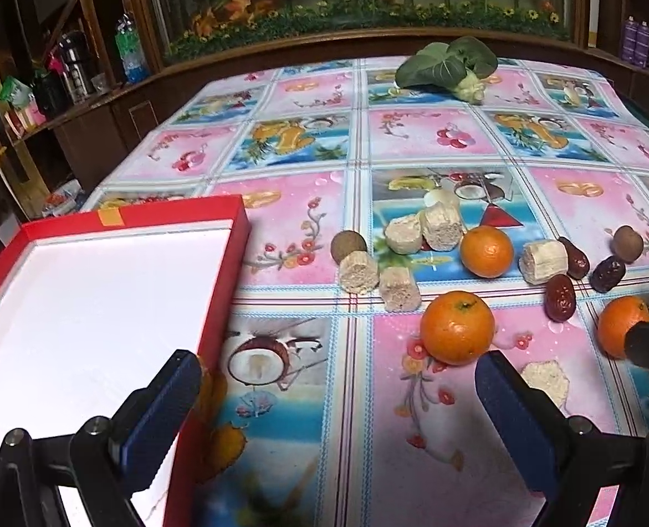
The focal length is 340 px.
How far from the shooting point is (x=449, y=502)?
0.106 metres

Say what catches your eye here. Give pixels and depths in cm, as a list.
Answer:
- red tray [225,279]: 18.5 cm

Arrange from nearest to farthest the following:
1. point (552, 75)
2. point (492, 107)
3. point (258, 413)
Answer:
1. point (258, 413)
2. point (492, 107)
3. point (552, 75)

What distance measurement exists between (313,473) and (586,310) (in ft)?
0.560

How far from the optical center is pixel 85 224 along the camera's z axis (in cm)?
24.3

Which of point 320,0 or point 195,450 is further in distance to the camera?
point 320,0

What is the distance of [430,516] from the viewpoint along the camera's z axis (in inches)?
4.05

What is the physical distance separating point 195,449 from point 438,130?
1.128ft

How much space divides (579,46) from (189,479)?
1636mm

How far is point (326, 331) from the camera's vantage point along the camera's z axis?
0.176 metres

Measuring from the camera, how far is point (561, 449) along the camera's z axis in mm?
55

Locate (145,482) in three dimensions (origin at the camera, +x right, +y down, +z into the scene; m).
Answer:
(-0.046, 0.056, 0.065)

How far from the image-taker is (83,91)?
47.98 inches

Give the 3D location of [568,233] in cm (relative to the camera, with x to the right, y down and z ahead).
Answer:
(17.3, -2.0, 19.7)

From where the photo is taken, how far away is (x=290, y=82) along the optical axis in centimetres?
48.6

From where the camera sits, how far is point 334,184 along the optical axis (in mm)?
271

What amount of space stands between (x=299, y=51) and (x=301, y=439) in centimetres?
125.5

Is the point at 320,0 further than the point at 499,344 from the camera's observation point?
Yes
